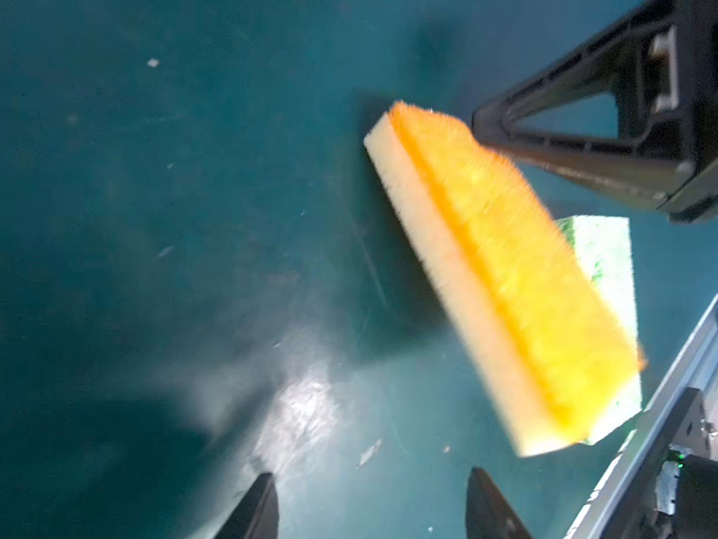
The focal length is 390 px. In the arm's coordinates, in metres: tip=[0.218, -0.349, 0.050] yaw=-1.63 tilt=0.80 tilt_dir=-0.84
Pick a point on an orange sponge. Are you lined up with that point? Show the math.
Orange sponge: at (546, 340)
Going straight down, the gripper lands at: (295, 433)
Gap right in the image: about 0.062 m
Gap up in the image: about 0.029 m
Image right, in the arm's axes = (cos(yaw), sin(yaw)) = (cos(-1.63), sin(-1.63)) = (-0.059, -0.998)
Image up, in the arm's axes = (-sin(yaw), cos(yaw)) = (0.998, -0.059)
Move = gap right * image right + gap up * image up = 0.062 * (-0.059, -0.998) + 0.029 * (0.998, -0.059) = (0.025, -0.064) m
Target = tip + move = (0.218, -0.349) + (0.025, -0.064) = (0.243, -0.413) m
Length of the move = sqrt(0.025^2 + (-0.064)^2) = 0.069 m
Lined up (within 0.02 m)? 0.069 >= 0.02, so no
